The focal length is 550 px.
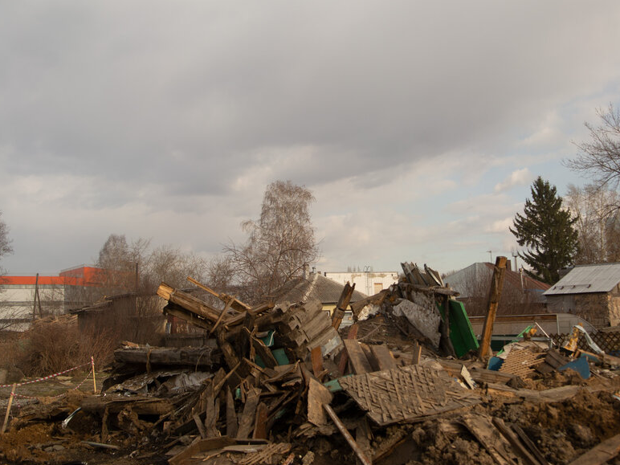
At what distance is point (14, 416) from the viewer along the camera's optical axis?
14.1 metres

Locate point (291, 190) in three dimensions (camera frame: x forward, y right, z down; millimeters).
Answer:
(35055, -1150, -2672)

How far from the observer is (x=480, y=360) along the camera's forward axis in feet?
35.4

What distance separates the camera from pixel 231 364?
35.4ft

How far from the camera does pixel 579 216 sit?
4641cm

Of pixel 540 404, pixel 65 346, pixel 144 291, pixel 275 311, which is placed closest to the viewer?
pixel 540 404

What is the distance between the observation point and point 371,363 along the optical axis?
9.31 meters

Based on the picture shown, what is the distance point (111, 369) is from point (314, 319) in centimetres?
831

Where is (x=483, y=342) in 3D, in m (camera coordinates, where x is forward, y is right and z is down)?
(11.37, 3.59, 2.27)

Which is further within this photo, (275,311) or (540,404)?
(275,311)

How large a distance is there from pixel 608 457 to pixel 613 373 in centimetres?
448

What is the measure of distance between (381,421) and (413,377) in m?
1.00

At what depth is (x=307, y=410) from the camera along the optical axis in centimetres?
832

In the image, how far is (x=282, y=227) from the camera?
1342 inches

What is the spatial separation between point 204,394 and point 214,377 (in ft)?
1.19

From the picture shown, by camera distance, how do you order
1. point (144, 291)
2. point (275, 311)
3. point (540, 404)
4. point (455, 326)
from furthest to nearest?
point (144, 291), point (455, 326), point (275, 311), point (540, 404)

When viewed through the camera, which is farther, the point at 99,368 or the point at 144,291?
the point at 144,291

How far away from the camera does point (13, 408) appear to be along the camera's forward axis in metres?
15.1

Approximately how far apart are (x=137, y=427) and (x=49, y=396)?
7130 mm

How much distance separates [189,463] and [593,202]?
47296mm

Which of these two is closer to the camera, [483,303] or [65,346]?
[65,346]

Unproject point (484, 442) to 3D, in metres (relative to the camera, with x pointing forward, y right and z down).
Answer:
(6.21, 1.96, 2.33)

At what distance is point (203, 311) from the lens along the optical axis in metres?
10.9
